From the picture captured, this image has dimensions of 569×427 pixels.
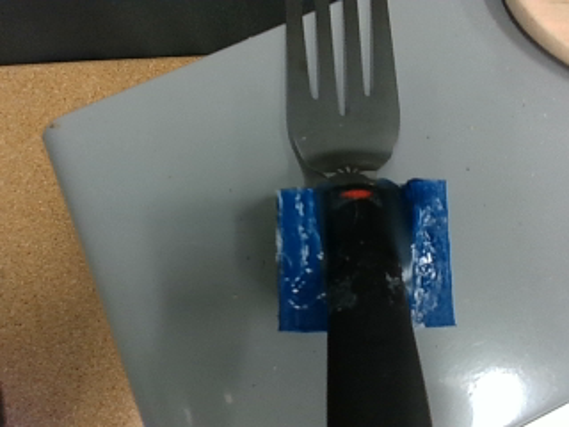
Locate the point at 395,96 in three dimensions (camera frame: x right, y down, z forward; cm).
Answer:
(3.9, -4.5, 21.1)

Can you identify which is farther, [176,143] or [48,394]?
[48,394]

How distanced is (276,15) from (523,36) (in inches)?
11.71

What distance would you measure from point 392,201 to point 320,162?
4.5cm

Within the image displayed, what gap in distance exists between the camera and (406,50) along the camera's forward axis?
219 mm

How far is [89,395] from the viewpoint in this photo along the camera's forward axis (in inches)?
16.62

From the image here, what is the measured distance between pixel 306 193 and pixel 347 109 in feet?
0.22

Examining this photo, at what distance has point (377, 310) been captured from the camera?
13.8cm

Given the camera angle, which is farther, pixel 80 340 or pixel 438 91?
pixel 80 340

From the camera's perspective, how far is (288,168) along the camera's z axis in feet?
0.68

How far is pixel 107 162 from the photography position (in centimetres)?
21.1

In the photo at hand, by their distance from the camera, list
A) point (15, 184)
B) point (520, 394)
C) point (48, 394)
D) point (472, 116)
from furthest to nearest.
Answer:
point (15, 184) > point (48, 394) > point (472, 116) > point (520, 394)

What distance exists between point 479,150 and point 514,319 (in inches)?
2.48

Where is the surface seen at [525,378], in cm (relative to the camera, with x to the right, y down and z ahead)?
(7.8, 5.5, 18.3)

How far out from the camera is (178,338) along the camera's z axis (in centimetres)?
19.1

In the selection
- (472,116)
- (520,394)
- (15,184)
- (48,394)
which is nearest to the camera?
(520,394)

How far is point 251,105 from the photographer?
0.21 meters

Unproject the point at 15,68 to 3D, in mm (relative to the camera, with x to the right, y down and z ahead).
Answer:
(-257, -133, 504)

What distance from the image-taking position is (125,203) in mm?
206

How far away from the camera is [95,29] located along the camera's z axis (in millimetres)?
473

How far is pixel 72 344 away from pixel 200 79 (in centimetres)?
30.0

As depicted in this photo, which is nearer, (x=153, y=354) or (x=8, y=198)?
(x=153, y=354)

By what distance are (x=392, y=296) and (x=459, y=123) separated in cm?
9.6
